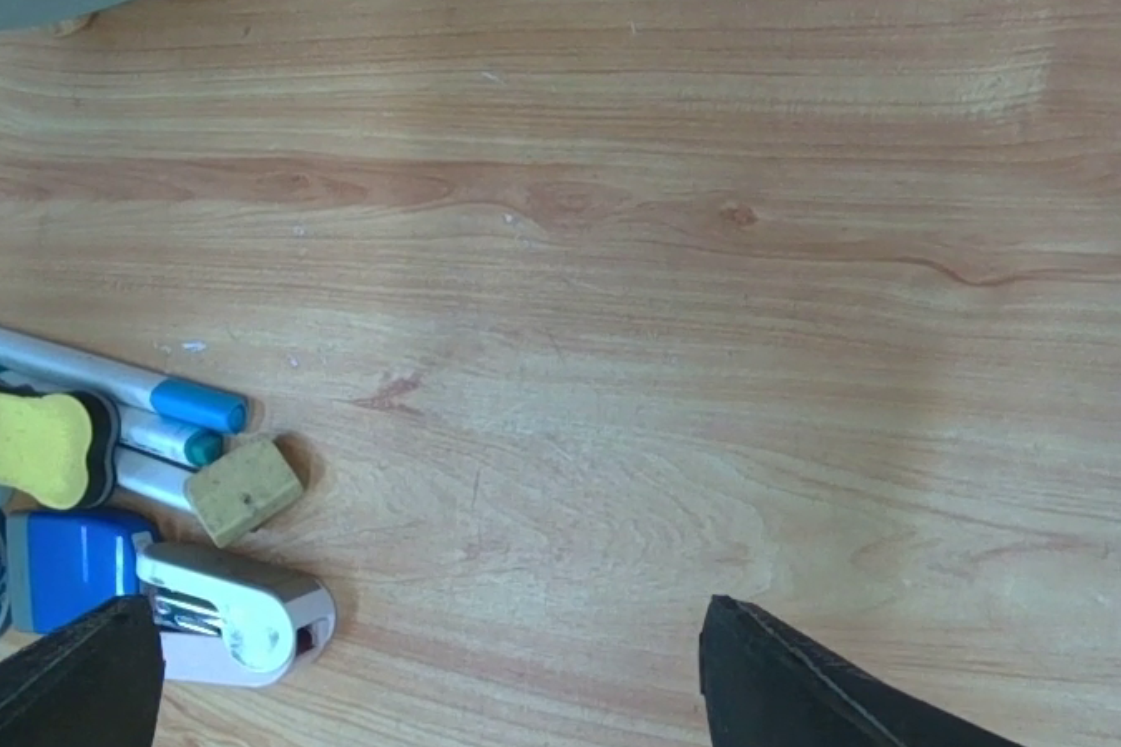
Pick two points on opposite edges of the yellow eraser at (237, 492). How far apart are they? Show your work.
Actual size ≈ 3.2 cm
Edge pixels: (199, 517), (286, 462)
Apparent size = √((286 - 199)² + (517 - 462)²) = 103 px
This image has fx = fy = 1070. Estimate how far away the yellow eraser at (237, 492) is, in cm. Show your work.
Depth = focal length · actual size / apparent size = 1070 · 3.2 / 103 = 33.2 cm
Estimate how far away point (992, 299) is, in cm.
26.0
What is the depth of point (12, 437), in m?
0.349
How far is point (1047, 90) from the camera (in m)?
0.250
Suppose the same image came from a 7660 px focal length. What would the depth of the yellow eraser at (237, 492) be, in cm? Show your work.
Depth = focal length · actual size / apparent size = 7660 · 3.2 / 103 = 238.0 cm
